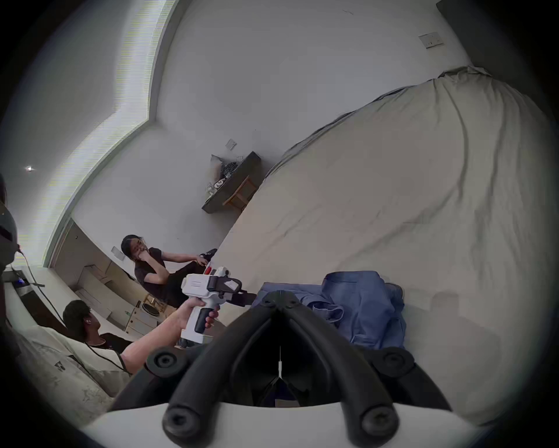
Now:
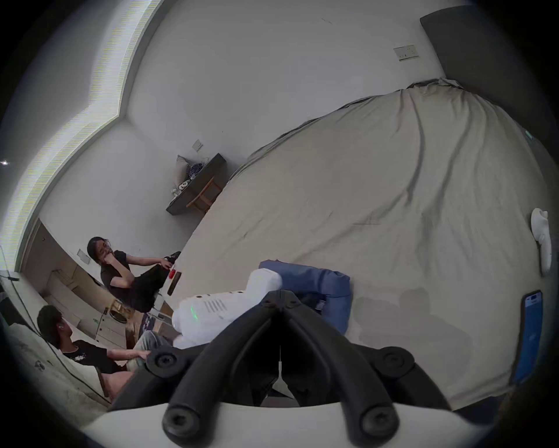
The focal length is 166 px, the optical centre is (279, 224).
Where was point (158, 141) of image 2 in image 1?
[191, 142]
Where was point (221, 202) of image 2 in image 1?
[258, 200]
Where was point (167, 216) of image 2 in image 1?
[203, 214]
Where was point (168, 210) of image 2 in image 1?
[203, 208]
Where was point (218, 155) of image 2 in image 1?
[253, 153]
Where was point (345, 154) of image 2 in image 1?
[387, 147]
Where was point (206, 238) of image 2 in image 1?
[243, 236]
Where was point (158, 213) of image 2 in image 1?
[193, 211]
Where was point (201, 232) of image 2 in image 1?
[238, 230]
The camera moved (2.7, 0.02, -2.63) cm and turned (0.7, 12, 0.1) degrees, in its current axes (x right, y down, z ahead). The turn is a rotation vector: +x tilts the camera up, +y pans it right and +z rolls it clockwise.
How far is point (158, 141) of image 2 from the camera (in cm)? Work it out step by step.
Same point in image 1: (191, 142)
Lens distortion: too large to triangulate
Depth by eye ≈ 173.4 cm
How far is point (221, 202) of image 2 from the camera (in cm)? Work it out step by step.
Same point in image 1: (258, 200)
Lens distortion: small
Without the rotation = (258, 200) rotated by (-0.7, -12, -0.1) degrees = (221, 201)
Parallax in y = 201 - 202 = -1 px, too small to triangulate
Depth by eye ≈ 113.2 cm
